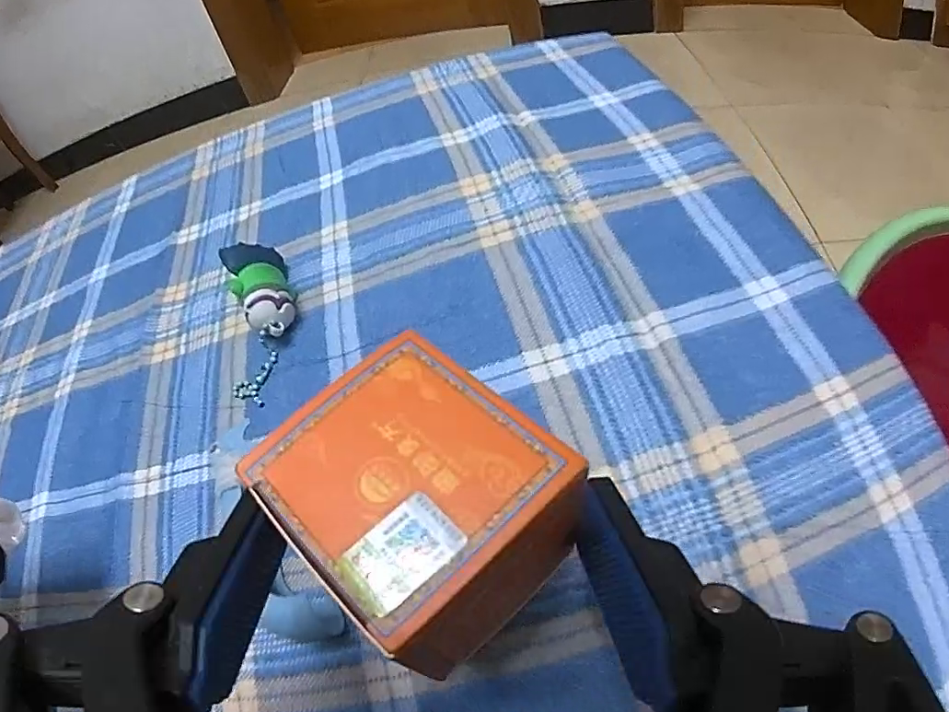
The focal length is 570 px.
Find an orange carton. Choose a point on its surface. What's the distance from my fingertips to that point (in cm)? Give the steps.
Where the fingertips would meet: pixel (434, 499), depth ≈ 12.9 cm
Orange carton: pixel (424, 499), depth ≈ 8.6 cm
Forward = object depth - fingertip depth = 8.6 - 12.9 = -4.3 cm
Right of the fingertips ≈ -0.2 cm
Down from the fingertips ≈ -1.2 cm
Total distance = √(forward² + right² + down²) = √((-4.3)² + (-0.2)² + (-1.2)²) = 4.5 cm
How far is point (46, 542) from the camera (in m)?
0.19
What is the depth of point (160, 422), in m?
0.21
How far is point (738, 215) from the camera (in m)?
0.20
